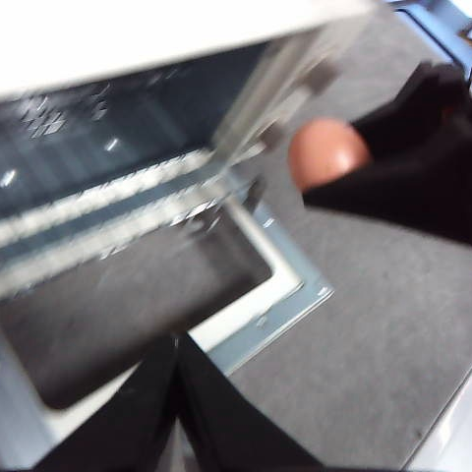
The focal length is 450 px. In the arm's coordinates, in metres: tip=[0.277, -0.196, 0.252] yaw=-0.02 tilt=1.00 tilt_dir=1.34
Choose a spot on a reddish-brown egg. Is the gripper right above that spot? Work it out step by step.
Reddish-brown egg: pixel (325, 149)
Going straight down, the gripper lands at: (74, 467)
Error right in the picture ~ 0.086 m
Error up in the picture ~ 0.123 m
Picture right, in the arm's axes = (cos(yaw), sin(yaw)) = (cos(-0.02), sin(-0.02)) = (1.000, -0.020)
Picture up, in the arm's axes = (-sin(yaw), cos(yaw)) = (0.020, 1.000)
Move = error right * picture right + error up * picture up = 0.086 * (1.000, -0.020) + 0.123 * (0.020, 1.000) = (0.088, 0.121) m
Target = tip + move = (0.277, -0.196) + (0.088, 0.121) = (0.365, -0.075) m
Distance to move = sqrt(0.088**2 + 0.121**2) = 0.150 m
Lined up (within 0.02 m)? 0.150 >= 0.02, so no
